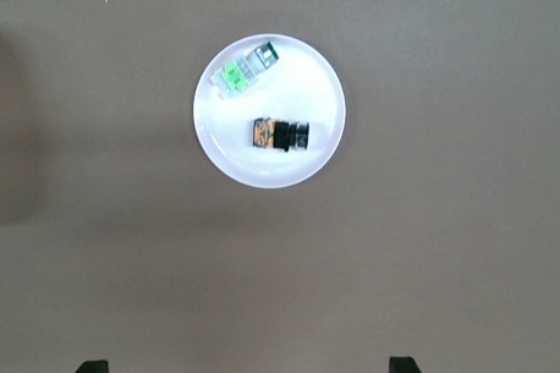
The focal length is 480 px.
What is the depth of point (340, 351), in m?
0.667
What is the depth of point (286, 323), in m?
0.660
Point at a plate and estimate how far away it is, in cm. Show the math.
Position in the image: (301, 83)
Opposite edges: (270, 34), (270, 188)
Apparent size = 188 - 34 = 154 px
Real size: about 18.6 cm
Depth = focal length * real size / apparent size = 480 * 18.6 / 154 = 58.0 cm
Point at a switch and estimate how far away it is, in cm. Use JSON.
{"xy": [281, 133], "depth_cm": 57.3}
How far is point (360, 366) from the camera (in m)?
0.672
